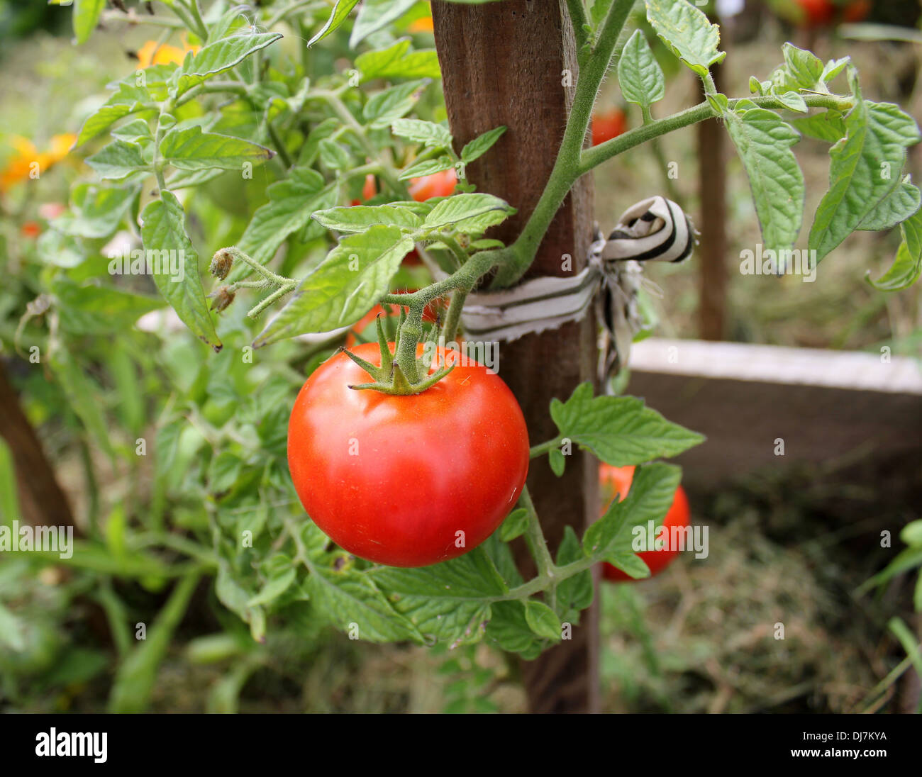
Which is at a greater distance from the camera, the tie wrapped around stake at 589,285 or the tomato calyx? Tell me briefly.
Farther: the tie wrapped around stake
Based on this photo, what's the distance between the green stem at 684,122 and the tomato calyx at 393,367? Tell me briefly.
Straight line: 10.6 centimetres.
Along the viewing direction, how far away is the green stem at 684,122? Tell me briefly.
Roughly 26.9 centimetres.
Checking: how far is the ripe red tomato at 406,461 from my camera right now? Tell me briefly.
27.1 centimetres.
